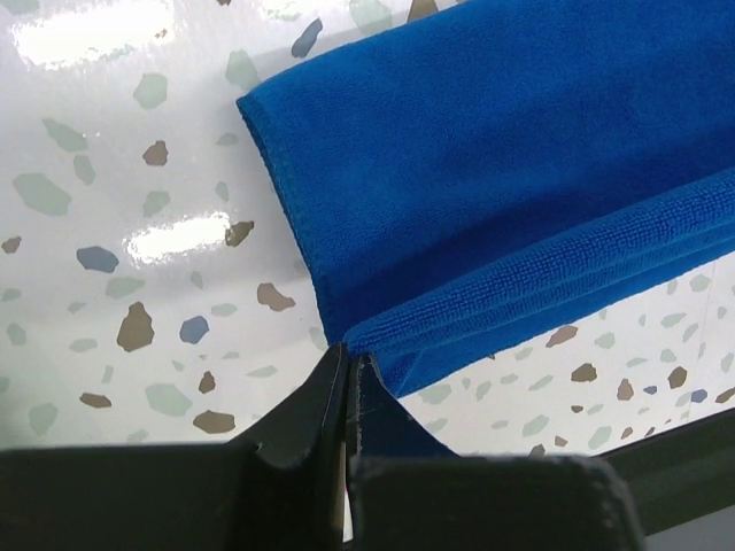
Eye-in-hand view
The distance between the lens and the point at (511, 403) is 27.9 cm.
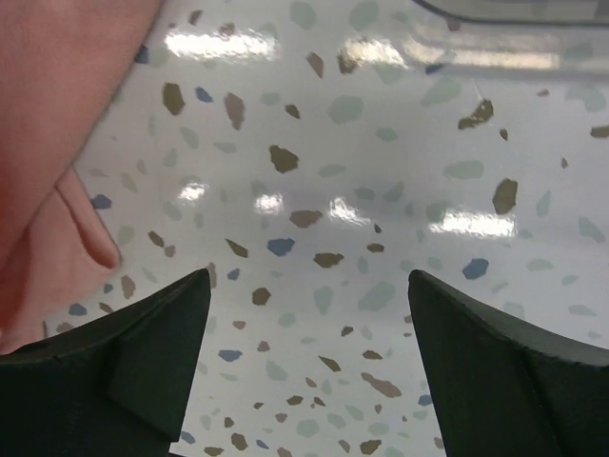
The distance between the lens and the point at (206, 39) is 21.2 cm.
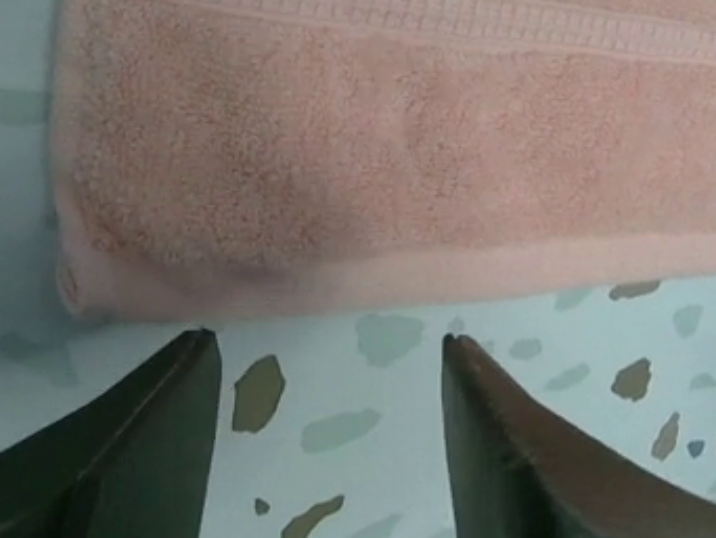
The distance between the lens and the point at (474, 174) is 18.3 cm.
